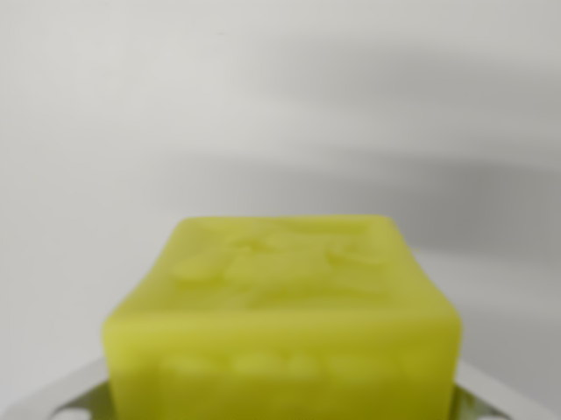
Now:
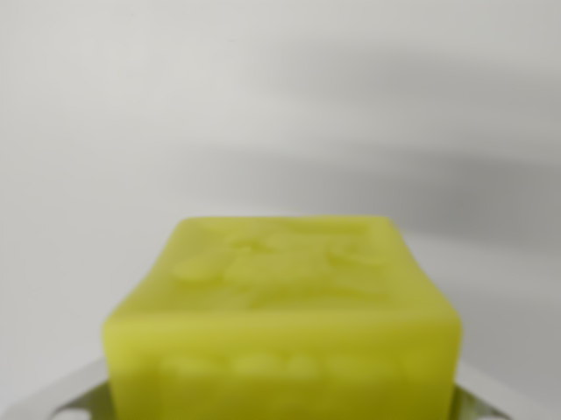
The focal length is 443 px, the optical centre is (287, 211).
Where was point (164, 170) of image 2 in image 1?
[146, 182]
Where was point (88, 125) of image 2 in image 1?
[57, 132]
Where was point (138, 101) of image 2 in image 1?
[115, 103]
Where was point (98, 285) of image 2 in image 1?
[73, 313]
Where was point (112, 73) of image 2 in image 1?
[85, 72]
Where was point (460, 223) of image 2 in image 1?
[485, 242]
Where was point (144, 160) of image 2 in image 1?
[123, 172]
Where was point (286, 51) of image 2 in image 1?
[285, 46]
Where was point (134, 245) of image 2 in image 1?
[113, 268]
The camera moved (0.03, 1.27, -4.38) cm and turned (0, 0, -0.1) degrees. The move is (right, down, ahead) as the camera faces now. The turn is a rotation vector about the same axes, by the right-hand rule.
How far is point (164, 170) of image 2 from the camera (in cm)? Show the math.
Match in image 1: (146, 182)
Lens distortion: small
Without the rotation = (146, 182) rotated by (0, 0, 0.1) degrees = (146, 182)
Parallax in x = 146 − 164 = -18 px
Pixels from centre = 146 − 287 = -141 px
Depth = (focal length × move right − pixels from centre × move ahead) / parallax = (443 × 0.03 − (-141) × (-4.38)) / (-18) = (13.29 − 617.58) / (-18) = -604.29 / (-18) = 33.6 cm
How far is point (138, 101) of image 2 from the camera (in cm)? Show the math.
Match in image 1: (115, 103)
Lens distortion: small
Without the rotation = (115, 103) rotated by (0, 0, 0.1) degrees = (115, 103)
Parallax in x = 115 − 138 = -23 px
Pixels from centre = 115 − 287 = -172 px
Depth = (focal length × move right − pixels from centre × move ahead) / parallax = (443 × 0.03 − (-172) × (-4.38)) / (-23) = (13.29 − 753.36) / (-23) = -740.07 / (-23) = 32.2 cm
